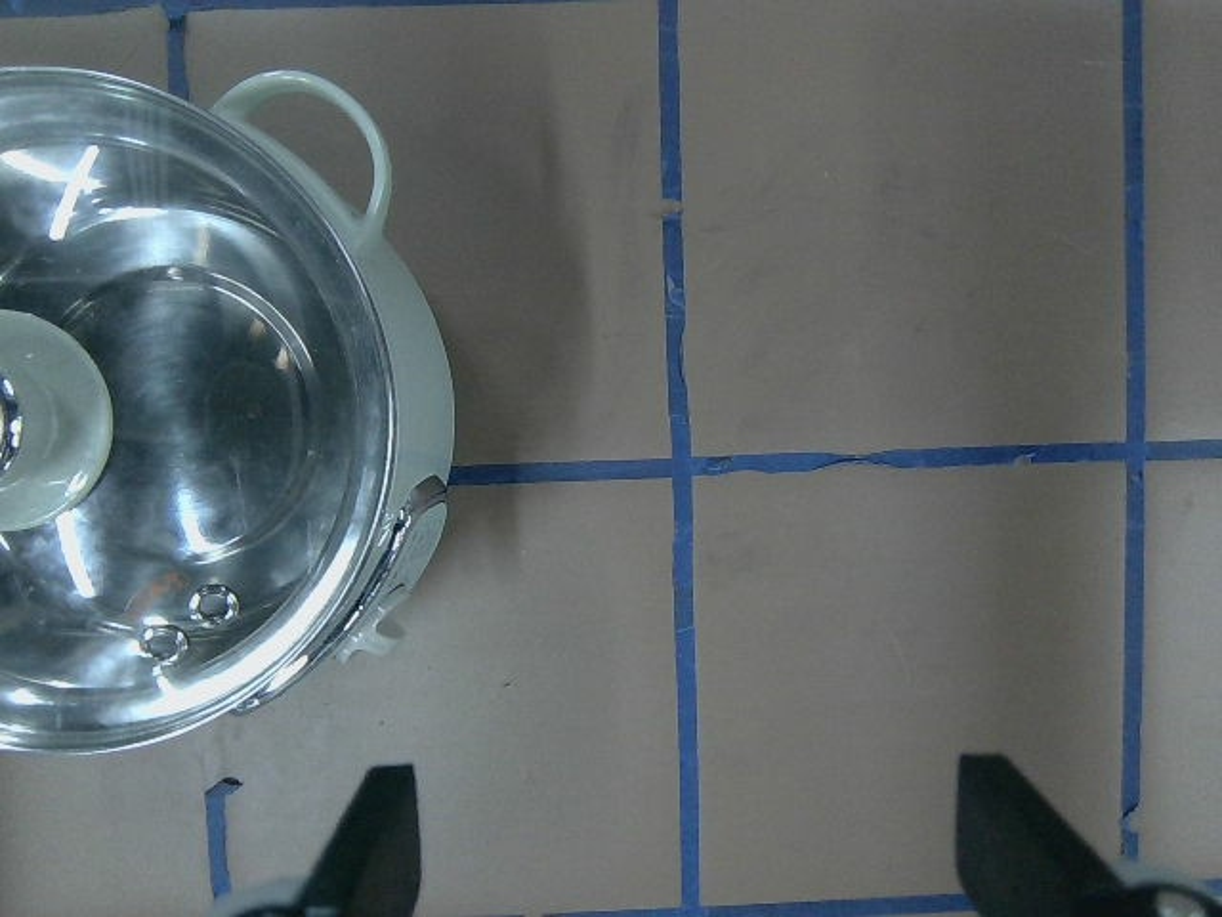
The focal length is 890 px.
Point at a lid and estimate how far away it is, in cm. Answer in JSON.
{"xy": [159, 239], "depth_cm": 39.2}
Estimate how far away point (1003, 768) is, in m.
0.14
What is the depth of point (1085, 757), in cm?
46.6
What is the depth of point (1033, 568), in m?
0.46
